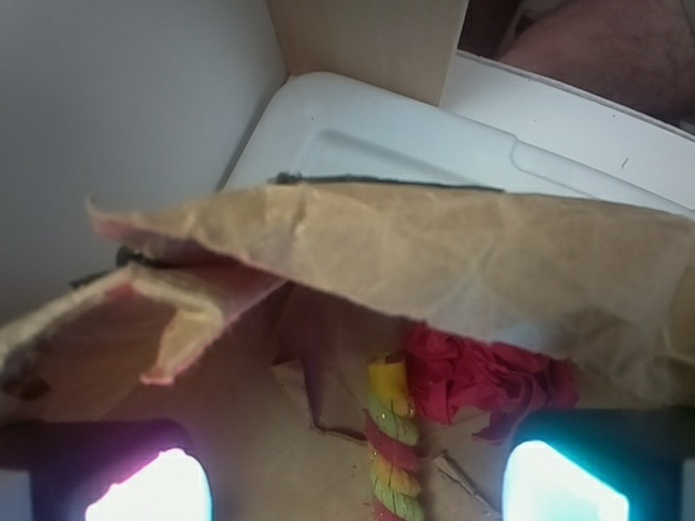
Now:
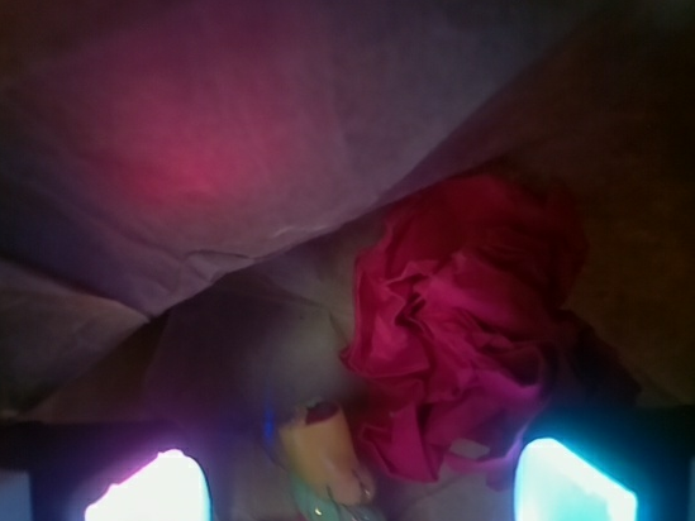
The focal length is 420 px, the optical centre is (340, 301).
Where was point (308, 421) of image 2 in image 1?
[386, 362]
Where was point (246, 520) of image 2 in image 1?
[328, 425]
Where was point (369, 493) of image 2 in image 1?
[412, 411]
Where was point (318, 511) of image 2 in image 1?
[383, 415]
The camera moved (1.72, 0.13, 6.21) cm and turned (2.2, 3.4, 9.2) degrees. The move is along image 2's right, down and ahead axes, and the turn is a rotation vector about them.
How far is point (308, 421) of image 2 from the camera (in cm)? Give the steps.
Same point in image 1: (386, 362)
Lens distortion: small
Without the rotation = (386, 362) rotated by (-2.2, -3.4, -9.2) degrees = (372, 372)
Parallax in x = 372 - 308 = 64 px
Pixels from centre = 372 - 340 = 32 px
Depth = (focal length × move right - pixels from centre × move ahead) / parallax = (420 × 1.72 - 32 × 6.21) / 64 = (722.4 - 198.72) / 64 = 523.68 / 64 = 8.2 cm
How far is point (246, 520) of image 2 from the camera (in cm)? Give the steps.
Same point in image 1: (328, 425)
Lens distortion: small
Without the rotation = (328, 425) rotated by (-2.2, -3.4, -9.2) degrees = (324, 445)
Parallax in x = 324 - 246 = 78 px
Pixels from centre = 324 - 340 = -16 px
Depth = (focal length × move right - pixels from centre × move ahead) / parallax = (420 × 1.72 - (-16) × 6.21) / 78 = (722.4 - (-99.36)) / 78 = 821.76 / 78 = 10.5 cm
